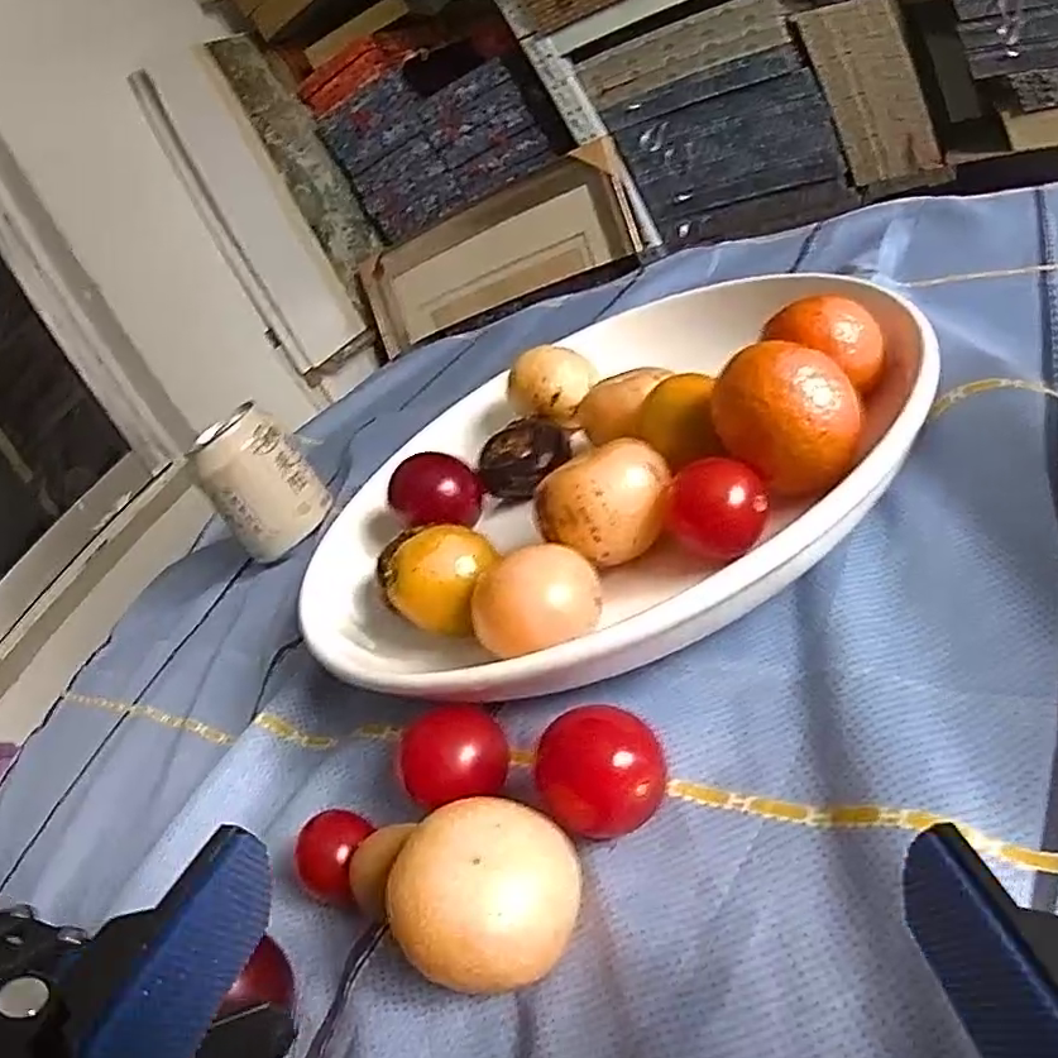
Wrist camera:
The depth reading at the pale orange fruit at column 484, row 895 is 15.2 cm.
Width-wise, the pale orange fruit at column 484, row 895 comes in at 4.2 cm.
